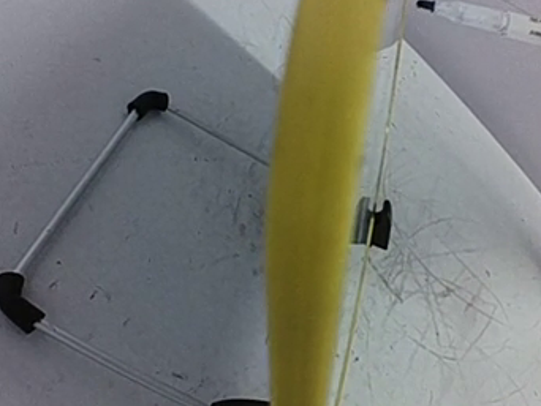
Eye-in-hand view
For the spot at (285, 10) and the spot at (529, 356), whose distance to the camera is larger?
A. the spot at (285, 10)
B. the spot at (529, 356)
A
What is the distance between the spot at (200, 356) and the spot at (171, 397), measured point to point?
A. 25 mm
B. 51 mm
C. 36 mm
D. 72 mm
A
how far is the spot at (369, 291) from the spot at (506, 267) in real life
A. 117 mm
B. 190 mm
B
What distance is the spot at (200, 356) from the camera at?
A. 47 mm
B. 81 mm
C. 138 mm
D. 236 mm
D
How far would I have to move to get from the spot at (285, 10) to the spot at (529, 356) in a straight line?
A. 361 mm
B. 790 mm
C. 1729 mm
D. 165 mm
A
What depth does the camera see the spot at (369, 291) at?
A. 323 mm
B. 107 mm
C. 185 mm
A
